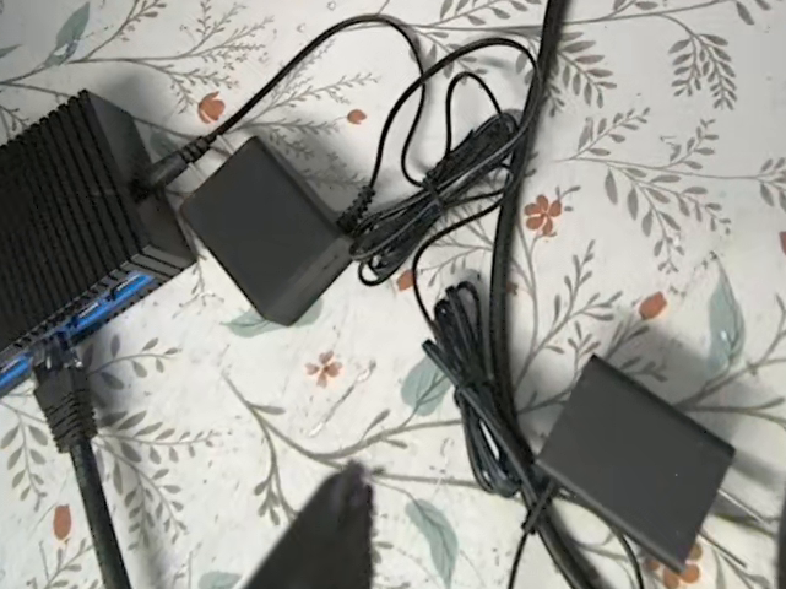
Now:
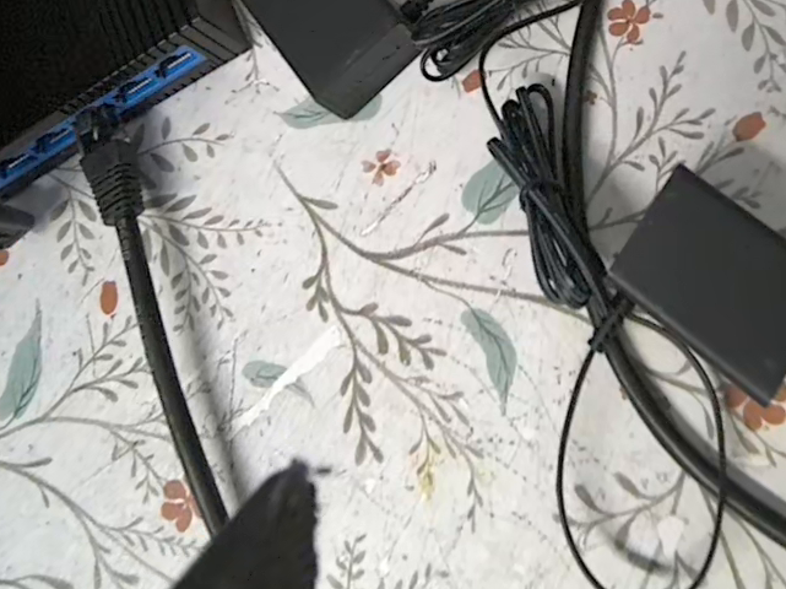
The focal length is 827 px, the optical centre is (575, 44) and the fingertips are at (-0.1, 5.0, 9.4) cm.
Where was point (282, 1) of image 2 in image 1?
[225, 219]
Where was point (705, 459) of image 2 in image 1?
out of view
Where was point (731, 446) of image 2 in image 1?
out of view
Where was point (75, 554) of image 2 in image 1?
out of view
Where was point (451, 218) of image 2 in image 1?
[391, 413]
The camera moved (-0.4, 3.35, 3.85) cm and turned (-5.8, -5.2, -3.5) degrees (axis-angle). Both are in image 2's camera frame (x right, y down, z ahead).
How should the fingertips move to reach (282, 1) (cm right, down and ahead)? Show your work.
Match in image 1: (225, 219)
Lens distortion: small, but non-square pixels can throw off triangulation
Estimated depth ≈ 24.9 cm
Right of the camera = (x − centre x) × depth ÷ focal length = (282 − 575) × 24.9 ÷ 827 = -8.8 cm
Down from the camera = (y − centre y) × depth ÷ focal length = (1 − 44) × 24.9 ÷ 827 = -1.3 cm
From the fingertips = (right, down, depth) − fingertips = (-8.8, -1.3, 24.9) − (-0.1, 5.0, 9.4) = (-8.7, -6.3, 15.5) cm
Between the fingers? no
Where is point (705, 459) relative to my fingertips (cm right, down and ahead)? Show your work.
Match in image 1: out of view, so can't triangulate
Estimated depth ≈ 21.4 cm
Right of the camera ≈ 3.4 cm
Down from the camera ≈ 10.1 cm
From the fingertips = (right, down, depth) − fingertips = (3.4, 10.1, 21.4) − (-0.1, 5.0, 9.4) = (3.5, 5.1, 12.0) cm
Between the fingers? no
